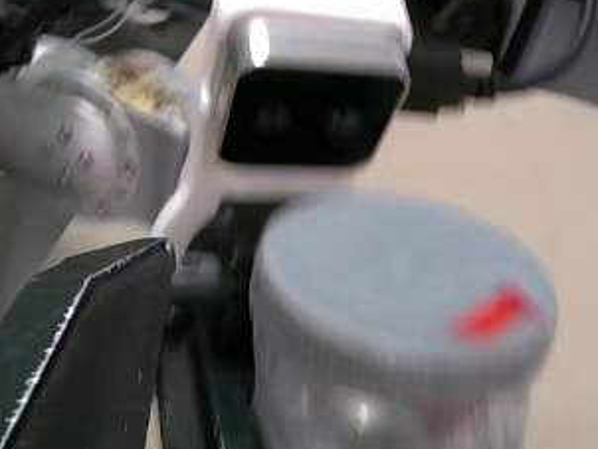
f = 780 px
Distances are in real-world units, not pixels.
Query: Judging from the image, how far is the point at 40,64 from the point at 240,204?
Result: 0.138 m
Query: Say the depth of the point at 331,224.
Result: 0.127 m
Query: What depth would a depth sensor at the camera report for the grey lid near 404,281?
Result: 0.115 m
Query: the point at 147,107 or the point at 210,133 nearer to camera
Result: the point at 210,133
Query: Can you tell how far the point at 151,84 is from the camera?
Result: 0.288 m
Query: How much is the distance from the point at 147,107 to the grey lid near 404,281?
Result: 0.187 m
Query: 0.3 m — is the point at 240,204 closer than that to the camera? True or false?
Result: true
